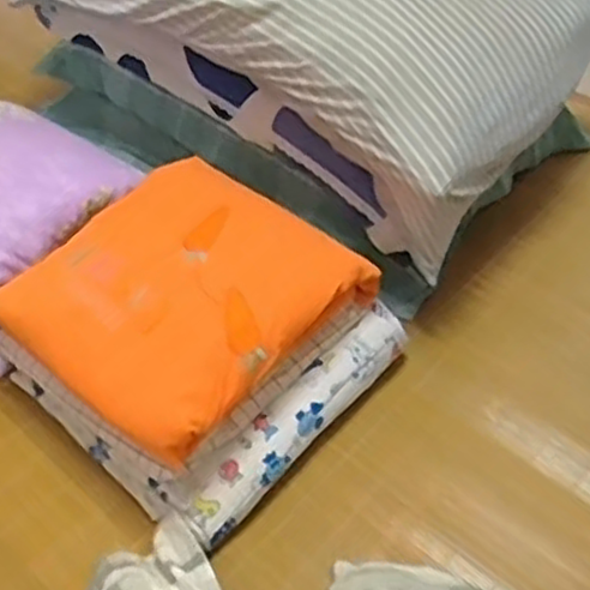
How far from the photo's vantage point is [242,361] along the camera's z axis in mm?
839

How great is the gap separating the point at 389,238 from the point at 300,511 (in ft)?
1.078

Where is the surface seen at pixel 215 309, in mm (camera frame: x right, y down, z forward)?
(-82, 15, 863)

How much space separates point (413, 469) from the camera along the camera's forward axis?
932mm

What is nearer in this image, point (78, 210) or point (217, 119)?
point (78, 210)

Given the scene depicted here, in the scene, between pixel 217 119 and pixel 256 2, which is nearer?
pixel 256 2

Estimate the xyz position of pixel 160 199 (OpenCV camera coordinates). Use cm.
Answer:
(-15.8, -11.1, 97.5)

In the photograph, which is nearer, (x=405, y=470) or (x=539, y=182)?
(x=405, y=470)

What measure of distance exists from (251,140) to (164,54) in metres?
0.166

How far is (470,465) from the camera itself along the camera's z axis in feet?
3.070

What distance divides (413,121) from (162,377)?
38.3 centimetres

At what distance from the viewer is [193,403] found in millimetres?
810

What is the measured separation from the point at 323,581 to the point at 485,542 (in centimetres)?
16.6

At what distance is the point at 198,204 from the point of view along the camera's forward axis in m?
0.982

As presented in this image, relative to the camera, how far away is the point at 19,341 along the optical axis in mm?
904

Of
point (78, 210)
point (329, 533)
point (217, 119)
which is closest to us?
point (329, 533)

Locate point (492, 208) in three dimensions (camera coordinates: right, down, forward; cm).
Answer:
(27.0, -12.0, 117.1)

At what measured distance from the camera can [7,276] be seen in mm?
966

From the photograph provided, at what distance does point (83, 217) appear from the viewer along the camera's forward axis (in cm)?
101.2

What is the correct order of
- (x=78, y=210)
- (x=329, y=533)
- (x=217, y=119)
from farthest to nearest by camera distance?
(x=217, y=119), (x=78, y=210), (x=329, y=533)

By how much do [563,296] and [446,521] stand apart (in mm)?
352

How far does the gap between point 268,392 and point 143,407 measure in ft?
0.513

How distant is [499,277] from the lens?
1.110 metres
